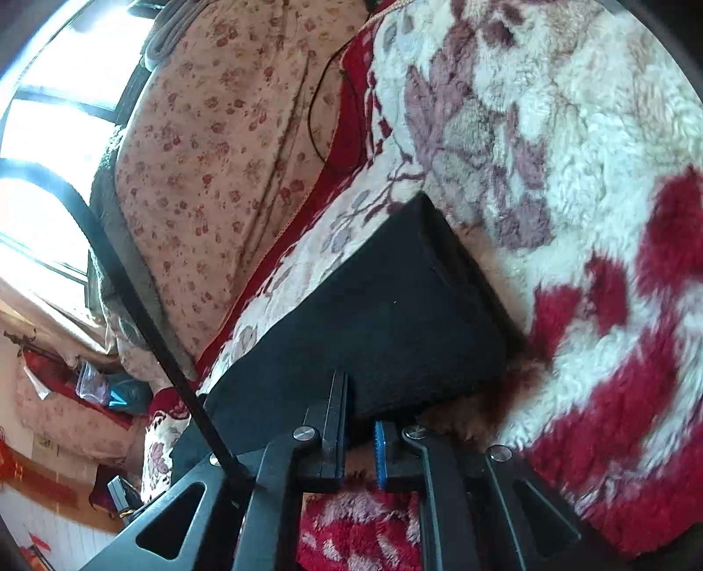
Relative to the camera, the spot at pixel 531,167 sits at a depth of seven centimetres.
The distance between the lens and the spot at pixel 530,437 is six centimetres.
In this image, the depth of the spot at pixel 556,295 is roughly seven centimetres.
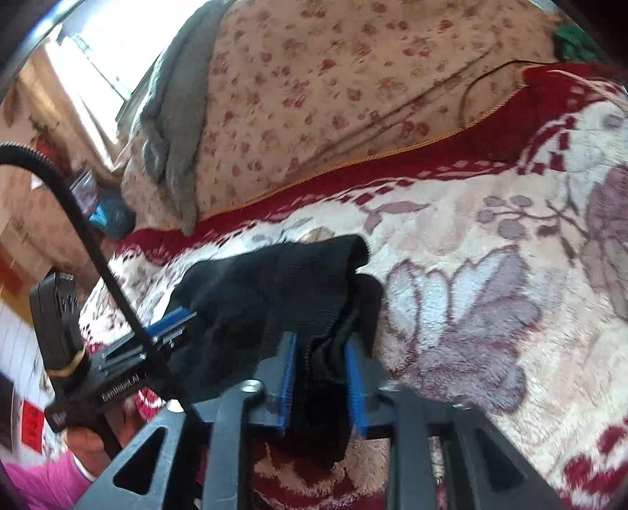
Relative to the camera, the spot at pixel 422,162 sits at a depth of thirty centimetres.
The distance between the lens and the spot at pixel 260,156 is forty-five centimetres.
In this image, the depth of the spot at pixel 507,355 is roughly eleven centimetres.
